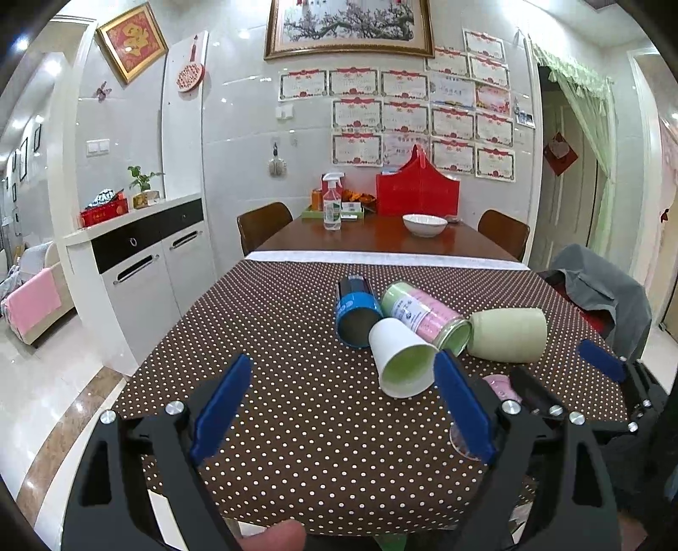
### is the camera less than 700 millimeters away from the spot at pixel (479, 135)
No.

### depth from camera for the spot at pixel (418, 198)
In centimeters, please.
Its depth is about 119.0 centimeters.

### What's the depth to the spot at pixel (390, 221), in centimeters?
Close to 112.4 centimeters.

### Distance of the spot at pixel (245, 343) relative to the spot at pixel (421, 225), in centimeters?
roughly 71.5 centimeters

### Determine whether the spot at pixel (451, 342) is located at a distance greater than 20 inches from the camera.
No.

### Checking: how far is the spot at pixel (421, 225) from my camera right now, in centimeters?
Maybe 86.2 centimeters.

